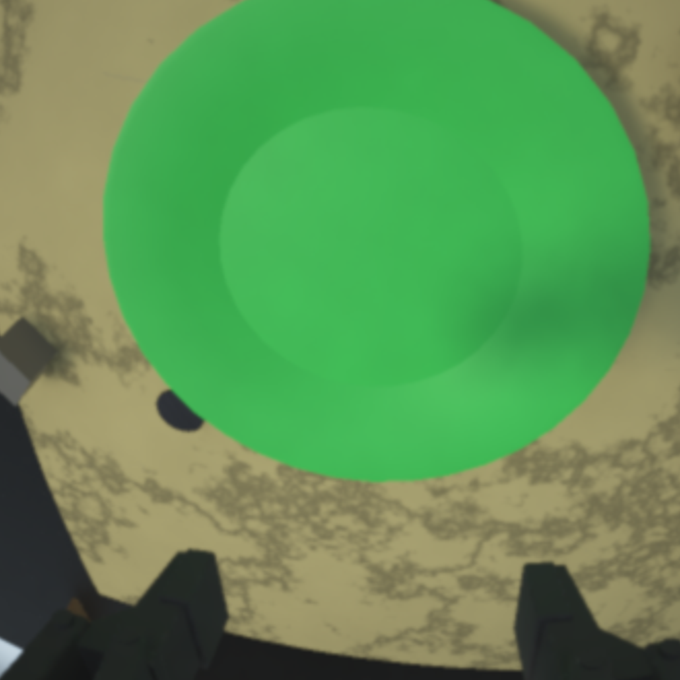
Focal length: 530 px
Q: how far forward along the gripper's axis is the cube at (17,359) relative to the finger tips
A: 9.1 centimeters
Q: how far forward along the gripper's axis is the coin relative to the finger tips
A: 12.0 centimeters
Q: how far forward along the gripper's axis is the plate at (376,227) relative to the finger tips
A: 8.7 centimeters
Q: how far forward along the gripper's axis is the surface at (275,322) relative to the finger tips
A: 10.0 centimeters
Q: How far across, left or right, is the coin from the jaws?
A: Left by 9.8 centimeters
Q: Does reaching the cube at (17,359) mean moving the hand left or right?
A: Left
